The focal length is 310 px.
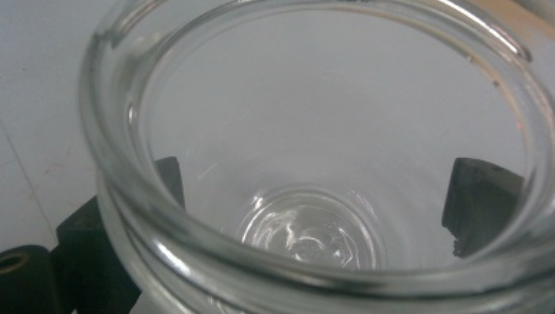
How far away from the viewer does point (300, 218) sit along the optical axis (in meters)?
0.17

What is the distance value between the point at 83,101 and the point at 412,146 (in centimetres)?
22.7

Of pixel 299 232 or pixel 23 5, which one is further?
pixel 23 5

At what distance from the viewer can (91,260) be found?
0.06 metres

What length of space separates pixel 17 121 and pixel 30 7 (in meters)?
0.14

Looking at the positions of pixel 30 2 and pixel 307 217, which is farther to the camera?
pixel 30 2

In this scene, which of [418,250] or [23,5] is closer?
[418,250]

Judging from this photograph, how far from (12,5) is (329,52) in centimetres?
27.8

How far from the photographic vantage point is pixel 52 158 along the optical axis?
18.6 centimetres

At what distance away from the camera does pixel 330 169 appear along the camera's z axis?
197mm

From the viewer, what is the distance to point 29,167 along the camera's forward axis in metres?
0.18

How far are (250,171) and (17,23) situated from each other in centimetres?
23.9

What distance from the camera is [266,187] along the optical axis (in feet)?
0.62

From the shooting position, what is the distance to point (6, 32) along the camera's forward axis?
0.830ft

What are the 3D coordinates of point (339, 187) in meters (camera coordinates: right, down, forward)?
(0.038, 0.018, 0.189)

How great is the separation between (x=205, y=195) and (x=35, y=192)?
0.298 feet

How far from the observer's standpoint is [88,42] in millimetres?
249

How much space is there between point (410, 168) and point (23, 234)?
8.71 inches

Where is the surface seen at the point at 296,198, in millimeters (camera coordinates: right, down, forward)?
(11, 24, 182)

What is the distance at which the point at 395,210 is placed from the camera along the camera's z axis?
0.602 feet

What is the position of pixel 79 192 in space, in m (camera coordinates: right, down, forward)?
(-0.108, 0.020, 0.173)
